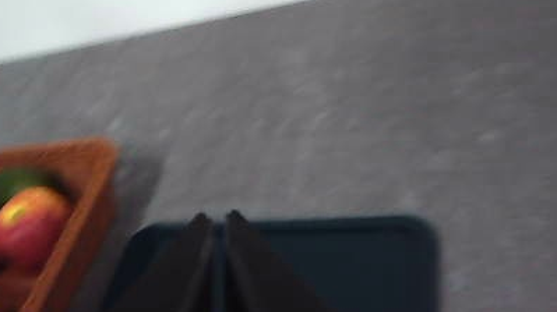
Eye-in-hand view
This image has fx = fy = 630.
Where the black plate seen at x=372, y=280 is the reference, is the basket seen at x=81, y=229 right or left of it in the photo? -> Left
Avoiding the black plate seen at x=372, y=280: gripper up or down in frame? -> Up
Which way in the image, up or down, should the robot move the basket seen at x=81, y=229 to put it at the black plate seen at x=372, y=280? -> Down
